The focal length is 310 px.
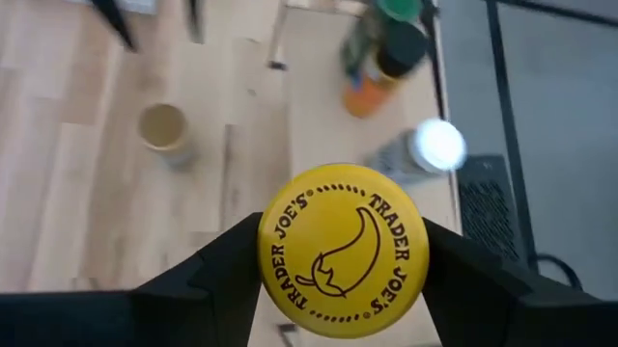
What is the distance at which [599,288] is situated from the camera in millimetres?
1485

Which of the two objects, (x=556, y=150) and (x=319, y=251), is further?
(x=556, y=150)

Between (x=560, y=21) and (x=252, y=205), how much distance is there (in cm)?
234.7

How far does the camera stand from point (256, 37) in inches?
20.91

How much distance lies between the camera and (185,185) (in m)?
0.452

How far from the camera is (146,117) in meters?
0.354

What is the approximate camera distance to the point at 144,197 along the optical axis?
1.431 ft

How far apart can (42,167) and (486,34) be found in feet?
6.599

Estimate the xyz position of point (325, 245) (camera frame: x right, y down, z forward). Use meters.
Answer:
(0.004, 0.018, 0.083)

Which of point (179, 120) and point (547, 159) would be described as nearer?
point (179, 120)

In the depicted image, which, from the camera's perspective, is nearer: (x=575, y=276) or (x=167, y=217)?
(x=167, y=217)

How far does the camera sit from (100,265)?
40.6 centimetres

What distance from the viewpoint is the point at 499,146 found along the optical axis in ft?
5.075

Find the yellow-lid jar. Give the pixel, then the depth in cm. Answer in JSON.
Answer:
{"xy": [338, 250], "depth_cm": 8.2}

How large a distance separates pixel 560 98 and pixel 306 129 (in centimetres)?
198.8

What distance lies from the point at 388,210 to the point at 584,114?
7.443ft

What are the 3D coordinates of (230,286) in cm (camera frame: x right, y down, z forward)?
(-1.7, 2.4, 6.8)

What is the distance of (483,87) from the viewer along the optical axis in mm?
1614
